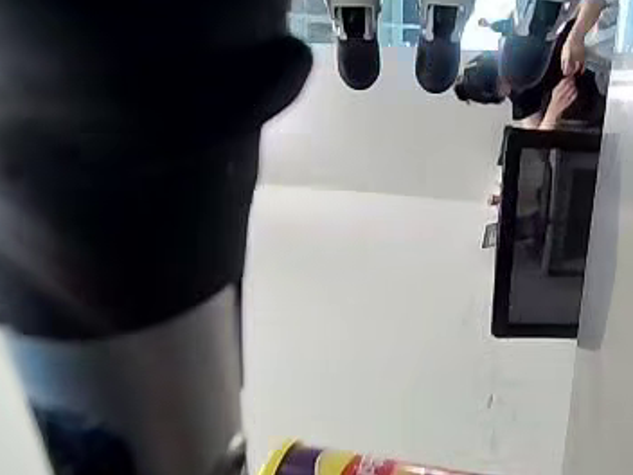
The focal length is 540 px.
For this image, is the camera closer to the point at column 225, row 200 or not, when compared with the point at column 457, row 423? Answer in JSON. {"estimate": true}
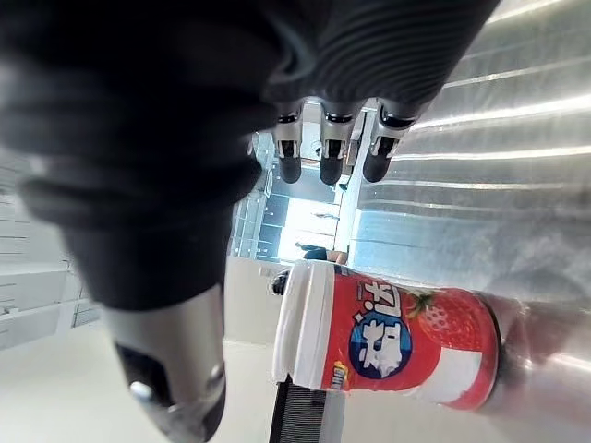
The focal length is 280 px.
For this image, is the camera closer to the point at column 572, row 349 or not, when compared with the point at column 55, row 129? Answer in JSON. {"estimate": false}
